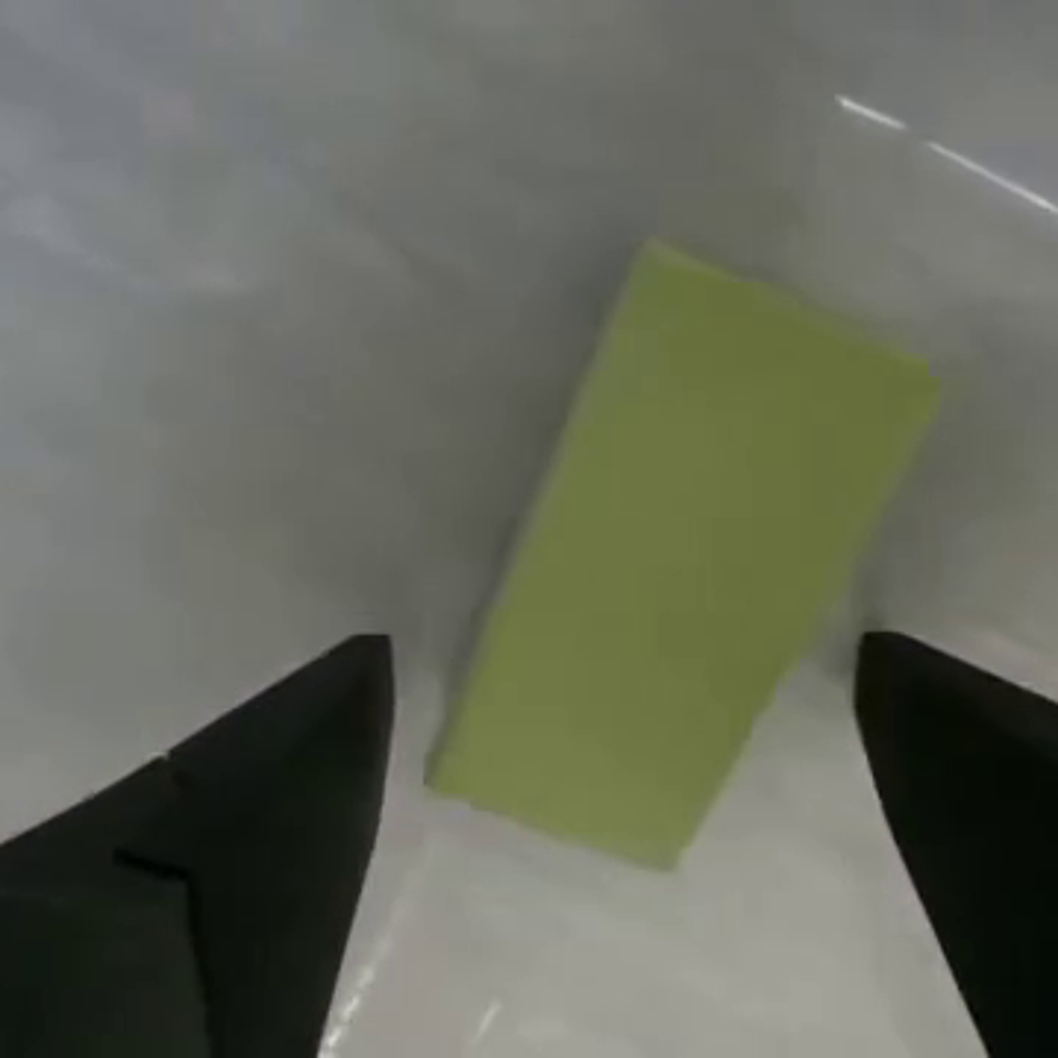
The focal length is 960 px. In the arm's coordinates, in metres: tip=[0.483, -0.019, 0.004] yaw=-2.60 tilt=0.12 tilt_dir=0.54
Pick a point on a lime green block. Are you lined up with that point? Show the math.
Lime green block: pixel (683, 553)
Where the gripper would land: (651, 692)
Gap right in the picture ~ 0.004 m
Gap up in the picture ~ 0.018 m
Picture right, in the arm's axes = (cos(yaw), sin(yaw)) = (cos(-2.60), sin(-2.60)) = (-0.857, -0.516)
Picture up, in the arm's axes = (-sin(yaw), cos(yaw)) = (0.516, -0.857)
Move = gap right * picture right + gap up * picture up = 0.004 * (-0.857, -0.516) + 0.018 * (0.516, -0.857) = (0.006, -0.017) m
New position = tip + move = (0.483, -0.019) + (0.006, -0.017) = (0.489, -0.036) m
Distance to move = sqrt(0.006**2 + (-0.017)**2) = 0.018 m
Lined up (within 0.02 m)? 0.018 < 0.02, so yes
